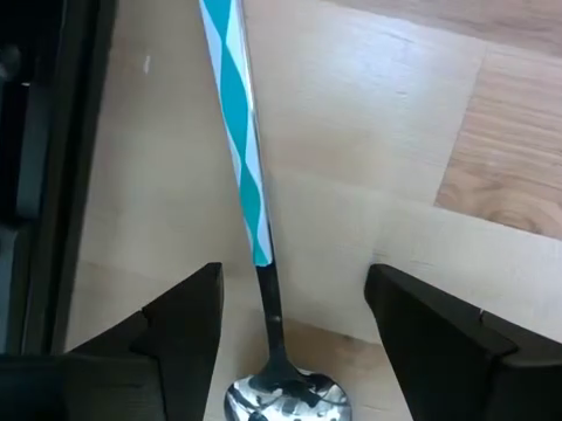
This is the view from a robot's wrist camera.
Along the viewing direction, how far away is the silver bowl near column 286, row 398, in meters? Answer: about 0.110 m
Which one is closer up, the teal-and-white handle near column 237, row 130 or the spot at column 170, row 378? Answer: the spot at column 170, row 378
Please determine how far apart the teal-and-white handle near column 237, row 130 and the silver bowl near column 286, row 398 are. Answer in meters. Answer: about 0.077 m
What's the distance from my viewpoint to the spot at column 177, row 352, in meters? Answer: about 0.066 m
